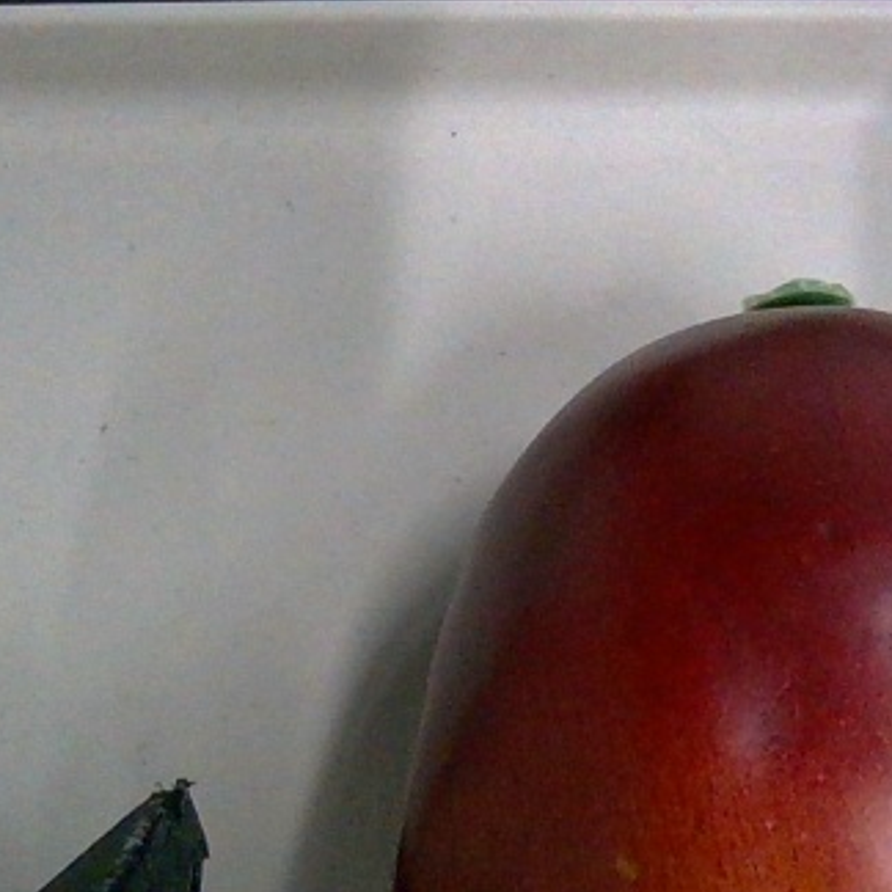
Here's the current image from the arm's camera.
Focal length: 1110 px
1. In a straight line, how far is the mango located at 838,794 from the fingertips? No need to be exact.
4 centimetres
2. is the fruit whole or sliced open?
whole, as far as it shows
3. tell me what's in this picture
a big shiny red and orange fruit that looks like a mango sits on a pale surface with a raised edge, with a dark pointed tip poking in at the bottom left.
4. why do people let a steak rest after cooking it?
resting helps it hold on to its juices when you cut into it.
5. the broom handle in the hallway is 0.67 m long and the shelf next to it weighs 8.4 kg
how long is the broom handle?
0.67 m
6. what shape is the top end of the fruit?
it's smoothly rounded, like a dome.
